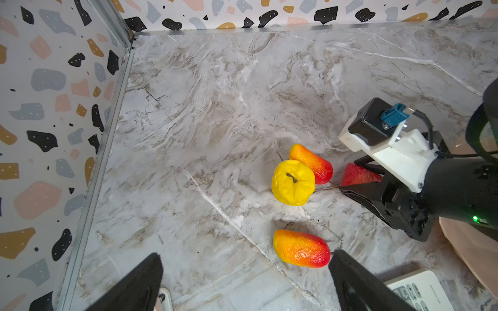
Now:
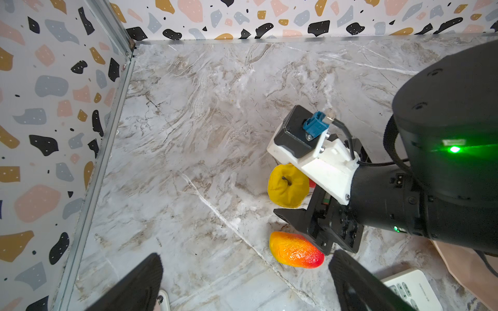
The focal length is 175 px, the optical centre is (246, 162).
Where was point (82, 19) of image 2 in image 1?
[78, 8]
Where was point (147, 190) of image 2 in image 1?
[148, 187]
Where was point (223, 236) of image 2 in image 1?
[226, 234]
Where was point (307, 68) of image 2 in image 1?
[313, 58]
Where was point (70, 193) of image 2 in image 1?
[71, 189]
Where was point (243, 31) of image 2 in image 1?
[246, 19]
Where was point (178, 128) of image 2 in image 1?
[179, 122]
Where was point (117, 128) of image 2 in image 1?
[116, 123]
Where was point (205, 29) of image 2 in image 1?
[206, 18]
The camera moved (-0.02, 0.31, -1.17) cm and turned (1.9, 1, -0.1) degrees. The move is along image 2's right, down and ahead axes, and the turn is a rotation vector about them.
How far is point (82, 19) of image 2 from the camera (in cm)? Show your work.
Same point in image 1: (78, 8)
Lens distortion: small, but non-square pixels can throw off triangulation
Depth by eye ≈ 37.5 cm
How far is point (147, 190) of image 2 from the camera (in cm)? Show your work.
Same point in image 1: (148, 187)
Lens distortion: small
Corrected for the turn = (148, 187) rotated by (-1.9, -1, 0.1) degrees = (143, 193)
Disparity in x = 143 − 147 = -4 px, too small to triangulate
Depth by eye ≈ 32.7 cm
